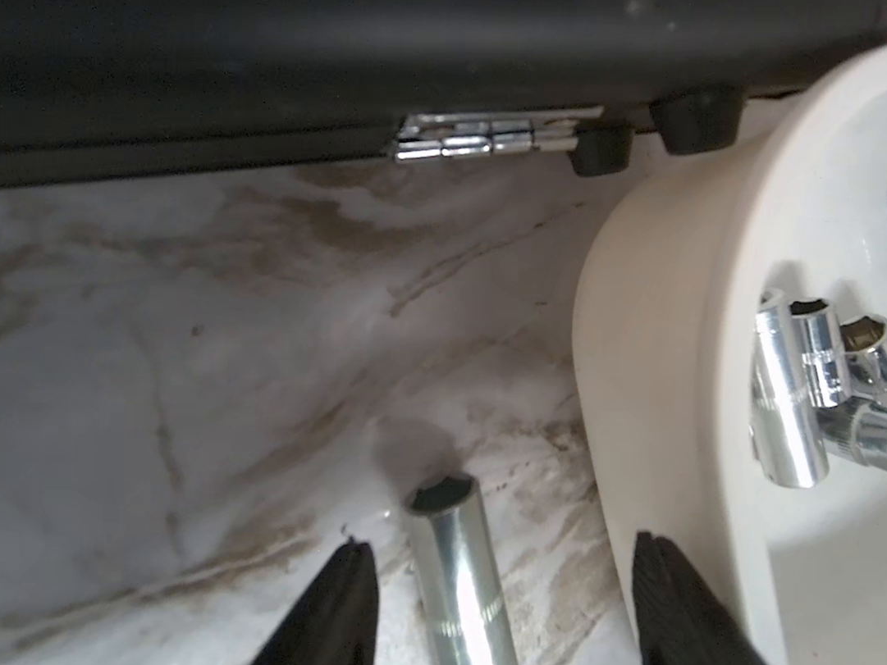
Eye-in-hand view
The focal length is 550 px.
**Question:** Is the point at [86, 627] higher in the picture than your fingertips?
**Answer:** No

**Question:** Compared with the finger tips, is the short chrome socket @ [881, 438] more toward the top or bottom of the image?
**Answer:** Top

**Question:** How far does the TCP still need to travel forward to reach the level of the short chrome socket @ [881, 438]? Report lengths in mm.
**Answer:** Roughly 48 mm

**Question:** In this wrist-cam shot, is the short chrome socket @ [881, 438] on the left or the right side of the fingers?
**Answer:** Right

